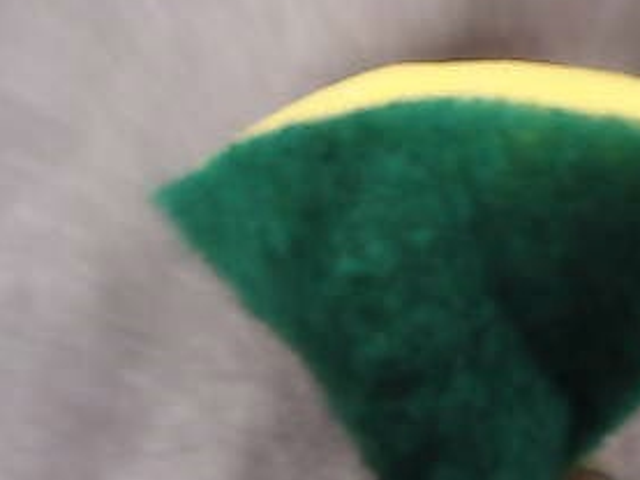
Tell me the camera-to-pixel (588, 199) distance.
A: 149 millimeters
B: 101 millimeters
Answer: B: 101 millimeters
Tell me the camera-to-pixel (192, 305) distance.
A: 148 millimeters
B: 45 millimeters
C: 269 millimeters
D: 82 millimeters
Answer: A: 148 millimeters
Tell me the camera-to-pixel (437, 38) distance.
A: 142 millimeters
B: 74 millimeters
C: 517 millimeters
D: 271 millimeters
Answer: A: 142 millimeters
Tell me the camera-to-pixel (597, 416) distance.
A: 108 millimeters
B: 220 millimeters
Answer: A: 108 millimeters
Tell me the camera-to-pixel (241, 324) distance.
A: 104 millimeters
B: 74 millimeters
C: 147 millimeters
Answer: C: 147 millimeters
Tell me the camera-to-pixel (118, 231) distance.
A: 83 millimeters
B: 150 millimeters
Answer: B: 150 millimeters
